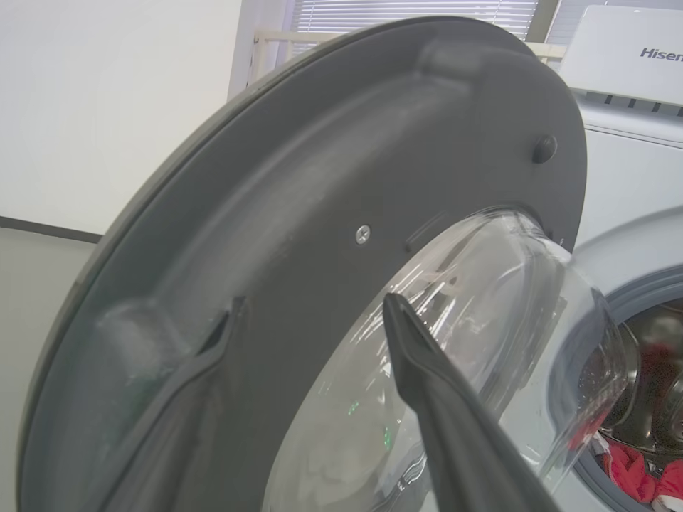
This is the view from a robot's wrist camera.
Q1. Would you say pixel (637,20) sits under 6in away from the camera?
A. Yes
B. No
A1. B.

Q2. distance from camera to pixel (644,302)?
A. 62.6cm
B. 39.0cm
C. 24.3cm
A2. B.

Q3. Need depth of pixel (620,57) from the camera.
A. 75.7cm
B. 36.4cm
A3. B.

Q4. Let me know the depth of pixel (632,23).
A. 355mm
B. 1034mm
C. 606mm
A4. A.

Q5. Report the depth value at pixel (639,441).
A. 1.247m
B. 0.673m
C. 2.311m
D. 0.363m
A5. B.

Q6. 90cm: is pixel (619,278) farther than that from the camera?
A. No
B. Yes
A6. A.

